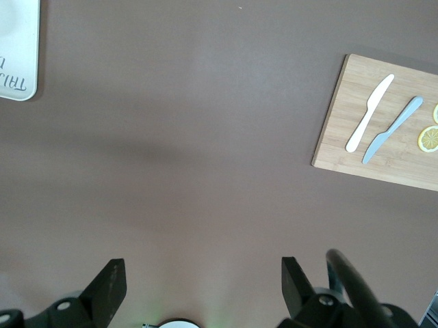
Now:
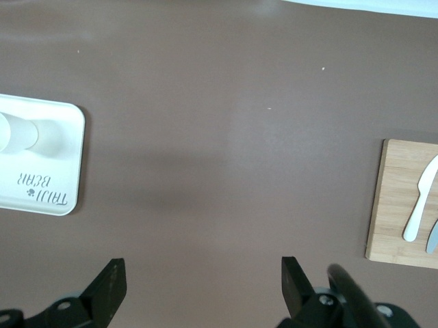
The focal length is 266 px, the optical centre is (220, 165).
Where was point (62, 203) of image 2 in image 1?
[21, 88]
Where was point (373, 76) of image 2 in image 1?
out of view
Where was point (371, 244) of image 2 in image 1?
[318, 153]
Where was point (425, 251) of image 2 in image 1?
[361, 162]
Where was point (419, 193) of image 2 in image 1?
[366, 109]
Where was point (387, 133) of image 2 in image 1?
[350, 48]
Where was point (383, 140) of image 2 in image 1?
[345, 55]
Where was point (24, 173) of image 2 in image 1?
out of view
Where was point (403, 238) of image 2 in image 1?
[345, 149]
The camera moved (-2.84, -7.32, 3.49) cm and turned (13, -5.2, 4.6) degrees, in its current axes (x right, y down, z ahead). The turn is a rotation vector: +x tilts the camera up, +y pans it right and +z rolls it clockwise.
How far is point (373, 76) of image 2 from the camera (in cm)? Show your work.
Match in image 1: out of view, so can't triangulate
Depth ≈ 50.0 cm
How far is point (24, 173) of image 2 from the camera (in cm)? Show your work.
Match in image 1: out of view, so can't triangulate
Depth ≈ 52.2 cm
